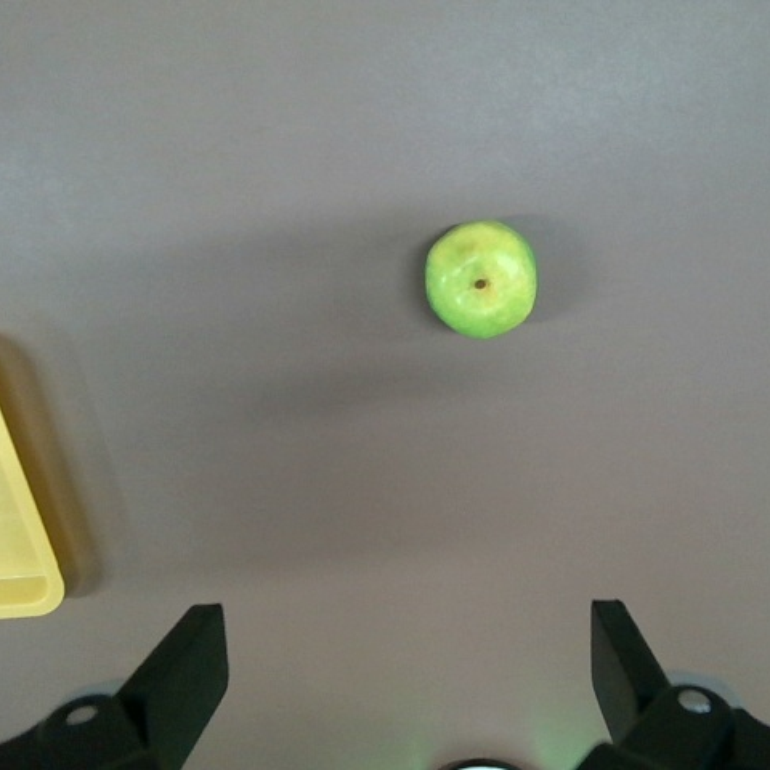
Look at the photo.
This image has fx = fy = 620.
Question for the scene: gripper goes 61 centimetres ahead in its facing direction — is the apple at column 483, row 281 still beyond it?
no

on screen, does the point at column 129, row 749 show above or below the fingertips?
below

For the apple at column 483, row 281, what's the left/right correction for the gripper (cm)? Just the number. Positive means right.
4

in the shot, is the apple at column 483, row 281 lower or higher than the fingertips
higher

